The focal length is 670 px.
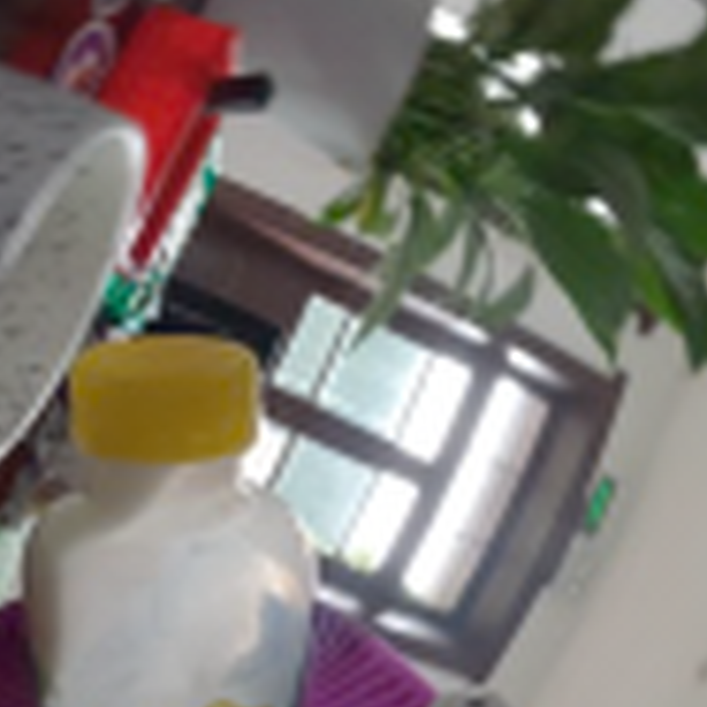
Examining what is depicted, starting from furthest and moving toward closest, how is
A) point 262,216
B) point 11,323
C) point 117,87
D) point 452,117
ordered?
point 262,216, point 452,117, point 117,87, point 11,323

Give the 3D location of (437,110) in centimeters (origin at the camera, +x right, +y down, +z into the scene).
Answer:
(7.3, -18.5, 49.4)

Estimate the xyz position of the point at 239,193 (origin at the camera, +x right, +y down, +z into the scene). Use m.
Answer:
(-0.548, -0.798, 3.230)

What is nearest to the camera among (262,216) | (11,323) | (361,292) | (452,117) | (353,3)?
(11,323)

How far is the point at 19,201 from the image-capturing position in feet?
0.319

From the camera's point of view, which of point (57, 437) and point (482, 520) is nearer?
point (57, 437)

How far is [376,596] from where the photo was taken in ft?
11.862

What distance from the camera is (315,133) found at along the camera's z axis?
0.479 metres

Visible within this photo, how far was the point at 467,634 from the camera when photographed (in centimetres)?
360.1

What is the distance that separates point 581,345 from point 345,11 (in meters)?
3.388

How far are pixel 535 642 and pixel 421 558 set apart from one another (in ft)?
2.851

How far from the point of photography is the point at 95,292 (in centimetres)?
17.9

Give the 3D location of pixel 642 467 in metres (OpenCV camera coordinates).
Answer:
(1.741, 0.650, 3.590)

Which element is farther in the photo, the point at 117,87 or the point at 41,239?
the point at 117,87

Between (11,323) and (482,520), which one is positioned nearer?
(11,323)

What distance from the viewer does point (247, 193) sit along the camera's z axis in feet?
10.613

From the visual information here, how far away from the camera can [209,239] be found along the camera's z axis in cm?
349.2

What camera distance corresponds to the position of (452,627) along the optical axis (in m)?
3.675

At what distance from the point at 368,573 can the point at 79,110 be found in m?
3.746

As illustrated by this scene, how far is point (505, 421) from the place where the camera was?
3815 mm

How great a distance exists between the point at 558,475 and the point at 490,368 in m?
0.727

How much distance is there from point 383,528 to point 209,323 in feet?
9.561

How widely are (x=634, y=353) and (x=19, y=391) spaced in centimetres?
386.8
